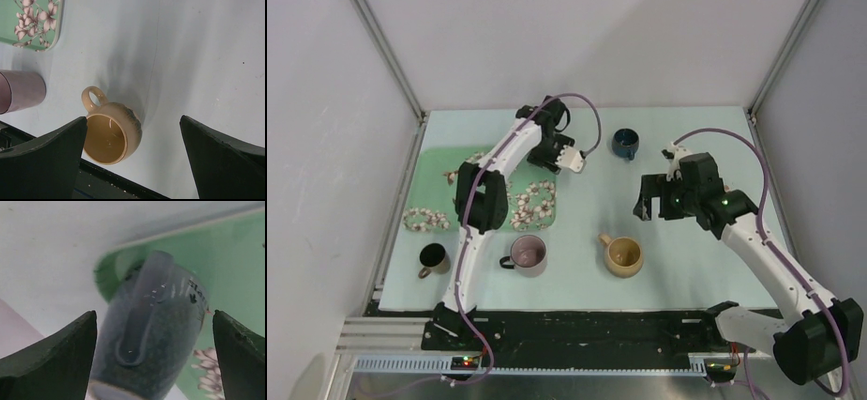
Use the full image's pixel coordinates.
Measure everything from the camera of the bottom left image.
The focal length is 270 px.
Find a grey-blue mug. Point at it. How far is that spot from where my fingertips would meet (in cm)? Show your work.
Where the fingertips would meet: at (155, 314), depth ≈ 14.9 cm
Grey-blue mug: at (149, 342), depth ≈ 14.9 cm
Ahead = object depth − fingertip depth = 14.9 − 14.9 = 0.0 cm
Right of the fingertips ≈ -0.3 cm
Down from the fingertips ≈ 1.6 cm
Total distance = √(ahead² + right² + down²) = √(0.0² + (-0.3)² + 1.6²) = 1.6 cm
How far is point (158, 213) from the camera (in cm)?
16.5
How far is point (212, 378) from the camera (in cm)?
29.3
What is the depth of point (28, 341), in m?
0.35
